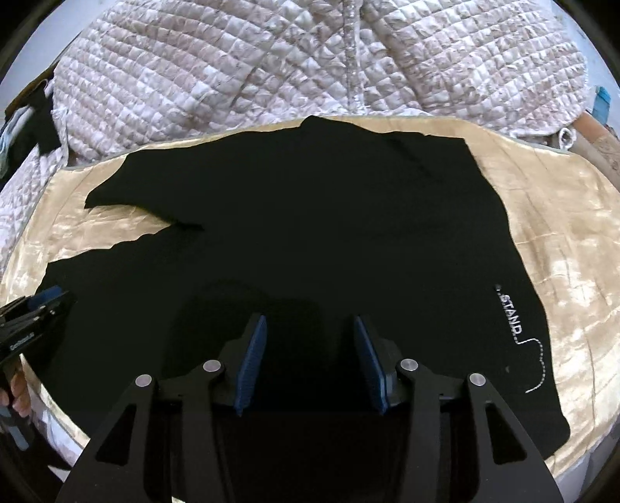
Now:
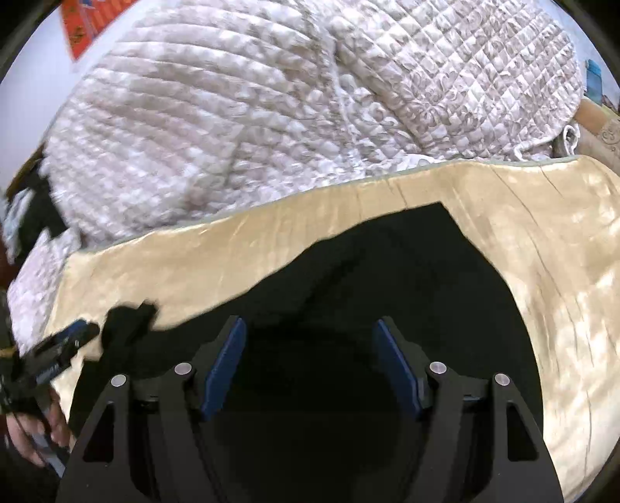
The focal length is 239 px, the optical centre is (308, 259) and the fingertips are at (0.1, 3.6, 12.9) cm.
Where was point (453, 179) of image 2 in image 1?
[449, 129]
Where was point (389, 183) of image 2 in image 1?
[390, 122]
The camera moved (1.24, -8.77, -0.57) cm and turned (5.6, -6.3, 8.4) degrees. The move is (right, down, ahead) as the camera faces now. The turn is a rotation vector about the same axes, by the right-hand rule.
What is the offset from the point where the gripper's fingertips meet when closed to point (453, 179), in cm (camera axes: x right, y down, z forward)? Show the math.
Same point in image 1: (449, 129)
Lens distortion: too large to triangulate
Depth by eye: about 25.8 cm
Right of the camera: about 19.0 cm
Down from the camera: about -10.6 cm
Offset = (right, down, depth) - fingertips = (19.0, -10.6, 25.8) - (0.1, 3.6, 12.9) = (18.9, -14.2, 12.9) cm
Between the fingers? no
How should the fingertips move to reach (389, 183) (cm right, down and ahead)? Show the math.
Same point in image 1: (390, 122)
Lens distortion: too large to triangulate
Depth by eye: about 30.6 cm
Right of the camera: about 11.2 cm
Down from the camera: about -10.6 cm
Offset = (right, down, depth) - fingertips = (11.2, -10.6, 30.6) - (0.1, 3.6, 12.9) = (11.1, -14.2, 17.7) cm
Between the fingers? no
